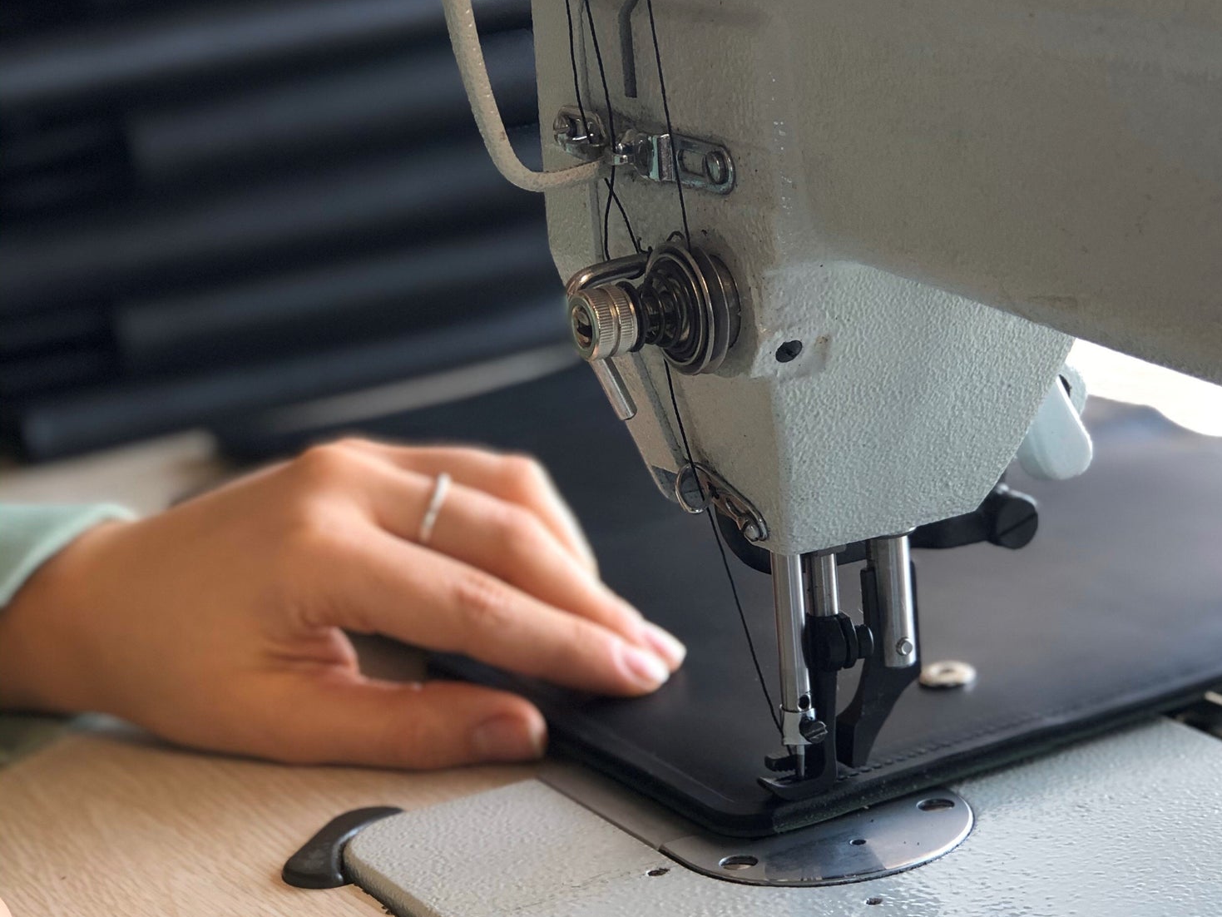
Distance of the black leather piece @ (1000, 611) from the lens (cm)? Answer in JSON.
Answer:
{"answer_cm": 81.2}
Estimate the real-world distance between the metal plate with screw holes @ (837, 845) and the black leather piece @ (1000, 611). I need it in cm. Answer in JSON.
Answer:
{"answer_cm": 12.2}
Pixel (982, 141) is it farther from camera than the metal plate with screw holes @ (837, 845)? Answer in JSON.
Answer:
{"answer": false}
